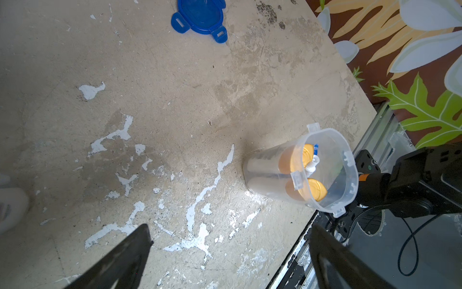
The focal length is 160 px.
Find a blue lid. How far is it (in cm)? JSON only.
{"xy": [199, 14], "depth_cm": 30.2}
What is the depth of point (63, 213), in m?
0.19
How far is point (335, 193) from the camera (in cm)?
18.4
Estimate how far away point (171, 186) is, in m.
0.24
